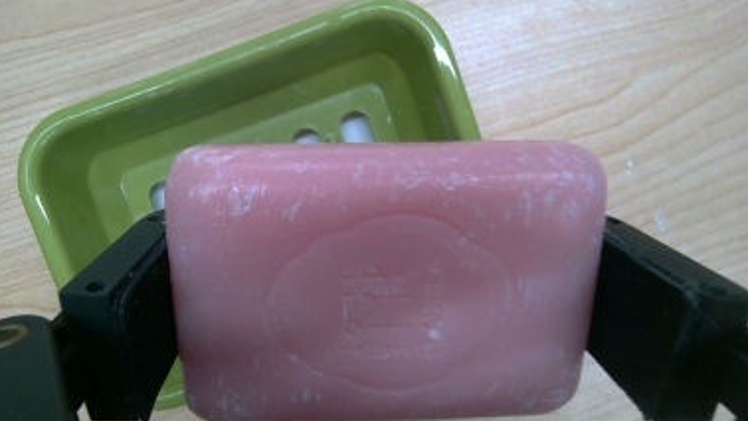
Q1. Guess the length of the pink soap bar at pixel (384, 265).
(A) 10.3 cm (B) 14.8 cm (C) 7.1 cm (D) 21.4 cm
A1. C

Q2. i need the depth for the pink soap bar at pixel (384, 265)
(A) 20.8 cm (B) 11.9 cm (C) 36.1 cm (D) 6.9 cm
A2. D

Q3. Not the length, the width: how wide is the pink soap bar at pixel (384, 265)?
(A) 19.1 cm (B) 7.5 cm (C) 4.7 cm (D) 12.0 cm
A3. C

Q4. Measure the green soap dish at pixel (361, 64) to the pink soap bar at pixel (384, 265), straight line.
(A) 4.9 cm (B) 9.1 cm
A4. B

